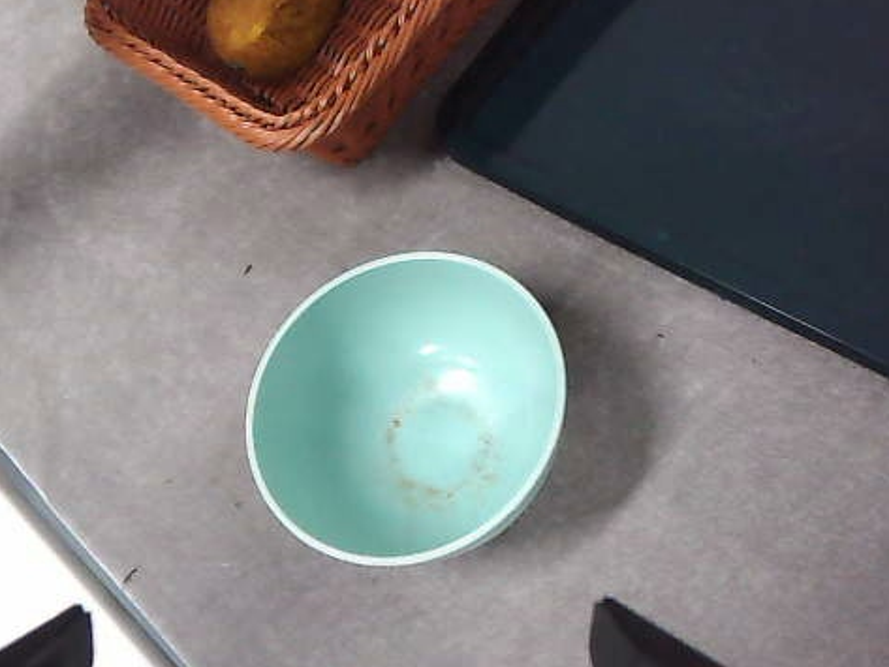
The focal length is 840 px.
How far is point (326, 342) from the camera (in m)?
0.35
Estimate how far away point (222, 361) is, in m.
0.41
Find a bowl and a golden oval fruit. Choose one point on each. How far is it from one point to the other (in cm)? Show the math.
Bowl: at (403, 410), depth ≈ 35.9 cm
Golden oval fruit: at (273, 19), depth ≈ 41.5 cm
Offset in the image plane ≈ 20.1 cm
Depth offset = 41.5 - 35.9 = 5.6 cm
Distance = sqrt(offset in the image plane^2 + depth offset^2) = sqrt(20.1^2 + 5.6^2) = 20.9 cm
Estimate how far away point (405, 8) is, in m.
0.36
